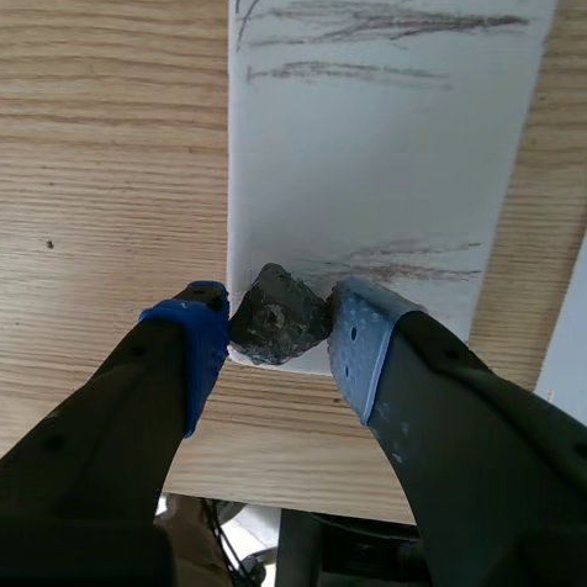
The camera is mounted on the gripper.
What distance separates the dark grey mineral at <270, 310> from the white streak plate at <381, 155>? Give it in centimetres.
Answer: 4.6 cm
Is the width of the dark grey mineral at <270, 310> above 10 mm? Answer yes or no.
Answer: yes
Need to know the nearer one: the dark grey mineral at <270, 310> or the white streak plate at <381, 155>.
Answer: the white streak plate
